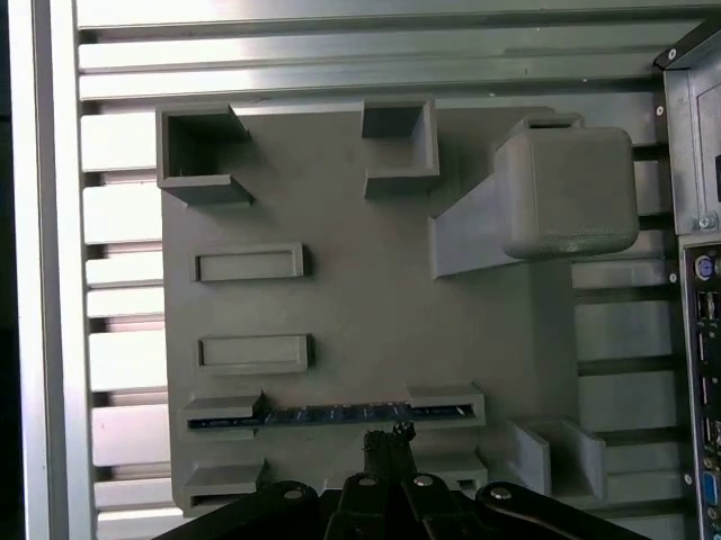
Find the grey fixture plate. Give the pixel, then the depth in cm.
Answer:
[362,304], 23.4 cm

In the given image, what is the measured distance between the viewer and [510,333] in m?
0.237

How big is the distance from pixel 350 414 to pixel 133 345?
0.122 metres

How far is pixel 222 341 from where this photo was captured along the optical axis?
0.224 metres

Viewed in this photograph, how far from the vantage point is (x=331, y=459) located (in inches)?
9.17

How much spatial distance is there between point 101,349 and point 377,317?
0.149 metres

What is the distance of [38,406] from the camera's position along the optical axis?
0.234 metres

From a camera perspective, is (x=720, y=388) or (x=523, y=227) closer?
(x=523, y=227)

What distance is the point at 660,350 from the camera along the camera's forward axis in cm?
24.6

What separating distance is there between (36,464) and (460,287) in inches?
9.56

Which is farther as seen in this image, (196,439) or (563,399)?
(563,399)

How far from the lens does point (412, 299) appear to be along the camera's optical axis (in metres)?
0.235

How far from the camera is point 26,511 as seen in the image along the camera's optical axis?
233mm

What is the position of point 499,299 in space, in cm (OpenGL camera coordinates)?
(7.5, -1.3, -23.7)

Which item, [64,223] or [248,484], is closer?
[248,484]

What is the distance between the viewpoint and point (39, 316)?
23.6cm

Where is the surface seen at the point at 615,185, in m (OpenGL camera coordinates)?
(0.057, 0.020, -0.099)

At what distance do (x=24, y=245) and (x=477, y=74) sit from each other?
0.264 metres
